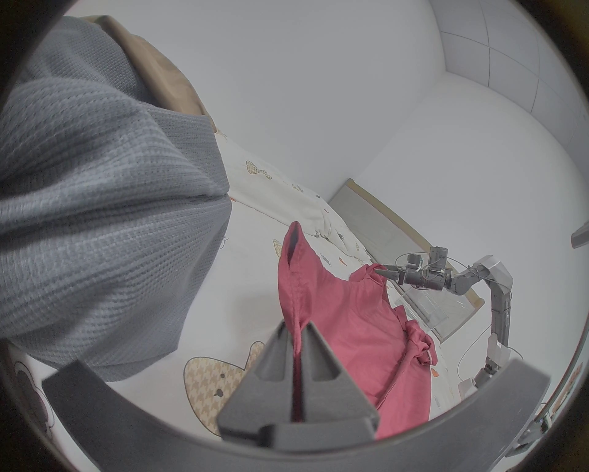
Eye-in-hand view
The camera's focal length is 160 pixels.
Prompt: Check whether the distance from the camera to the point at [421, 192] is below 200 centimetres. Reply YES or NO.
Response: YES

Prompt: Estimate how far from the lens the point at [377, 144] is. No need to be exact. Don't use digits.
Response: One hundred twenty-eight centimetres

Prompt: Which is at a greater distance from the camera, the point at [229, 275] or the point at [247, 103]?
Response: The point at [247, 103]

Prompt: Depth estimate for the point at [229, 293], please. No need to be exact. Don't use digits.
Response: Sixteen centimetres

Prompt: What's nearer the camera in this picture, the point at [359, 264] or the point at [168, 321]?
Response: The point at [168, 321]

